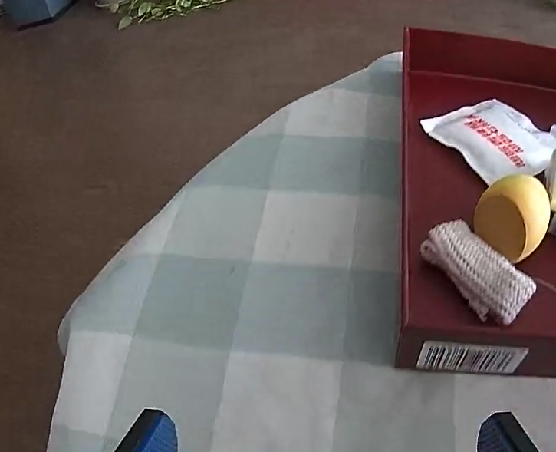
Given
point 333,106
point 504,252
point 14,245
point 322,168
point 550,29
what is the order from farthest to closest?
1. point 550,29
2. point 14,245
3. point 333,106
4. point 322,168
5. point 504,252

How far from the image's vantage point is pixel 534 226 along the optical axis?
206 mm

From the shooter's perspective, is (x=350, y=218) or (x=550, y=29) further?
(x=550, y=29)

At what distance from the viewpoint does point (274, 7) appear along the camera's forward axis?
1.517m

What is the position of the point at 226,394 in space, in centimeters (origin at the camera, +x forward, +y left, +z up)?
(20.4, 2.4, -7.5)

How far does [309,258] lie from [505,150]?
145 millimetres

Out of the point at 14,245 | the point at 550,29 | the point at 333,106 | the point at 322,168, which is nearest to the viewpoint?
the point at 322,168

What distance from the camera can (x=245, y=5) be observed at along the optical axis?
155.8 centimetres

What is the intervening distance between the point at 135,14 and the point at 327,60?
0.838m

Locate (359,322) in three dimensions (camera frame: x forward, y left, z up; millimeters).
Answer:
(219, -39, -46)

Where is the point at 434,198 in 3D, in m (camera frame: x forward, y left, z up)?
(0.262, -0.089, 0.017)

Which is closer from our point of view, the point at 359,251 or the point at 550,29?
the point at 359,251

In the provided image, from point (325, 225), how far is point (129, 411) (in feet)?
0.467

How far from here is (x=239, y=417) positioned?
0.196m

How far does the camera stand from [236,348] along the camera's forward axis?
0.218 metres

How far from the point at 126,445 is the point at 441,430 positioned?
0.465 ft

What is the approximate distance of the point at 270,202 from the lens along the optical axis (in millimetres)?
278

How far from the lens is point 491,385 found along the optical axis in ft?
0.621

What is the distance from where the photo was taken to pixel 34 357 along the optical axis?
0.793 meters

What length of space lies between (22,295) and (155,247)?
786mm

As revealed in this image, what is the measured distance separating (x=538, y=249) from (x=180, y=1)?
64.99 inches

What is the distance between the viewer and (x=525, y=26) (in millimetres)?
1342

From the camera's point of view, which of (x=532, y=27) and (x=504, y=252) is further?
(x=532, y=27)
